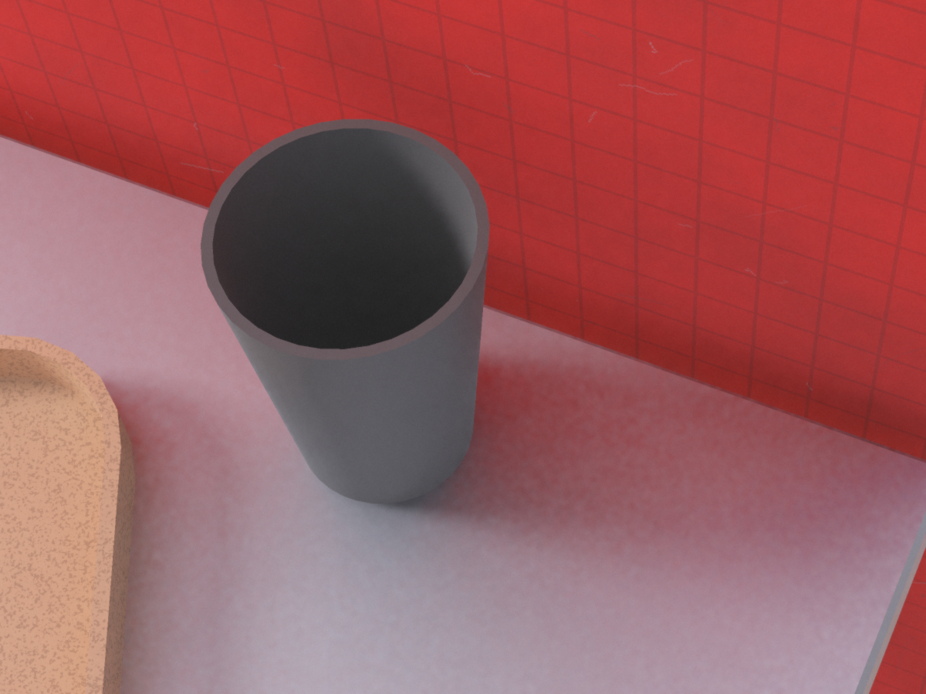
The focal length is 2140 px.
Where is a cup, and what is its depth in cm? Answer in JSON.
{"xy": [356, 277], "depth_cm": 59.8}
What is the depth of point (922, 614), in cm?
71.6
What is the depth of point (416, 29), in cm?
56.3
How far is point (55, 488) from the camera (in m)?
0.611
